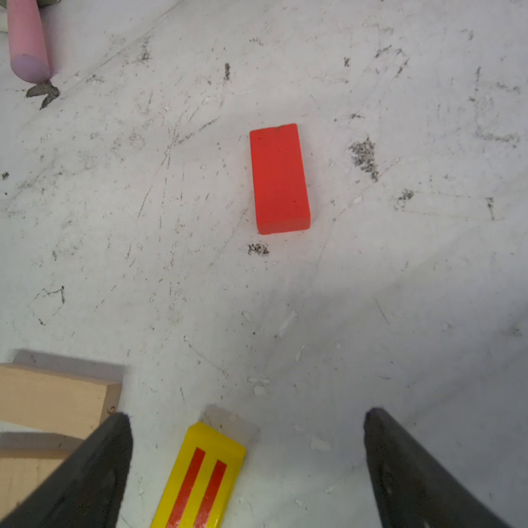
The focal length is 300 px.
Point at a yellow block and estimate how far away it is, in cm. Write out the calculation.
Pixel: (200, 485)
Edge pixels: (171, 473), (230, 495)
Span in the image = √((230 - 171)² + (495 - 473)²) = 63 px
True span ≈ 2.9 cm
Distance from the camera = focal length · true span / span in the image = 300 · 2.9 / 63 = 13.8 cm
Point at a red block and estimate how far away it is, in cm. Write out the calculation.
Pixel: (282, 210)
Edge pixels: (272, 127), (285, 232)
Span in the image = √((285 - 272)² + (232 - 127)²) = 106 px
True span ≈ 6.1 cm
Distance from the camera = focal length · true span / span in the image = 300 · 6.1 / 106 = 17.3 cm
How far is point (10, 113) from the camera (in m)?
0.244
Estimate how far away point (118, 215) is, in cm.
19.8
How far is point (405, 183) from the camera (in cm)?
17.2
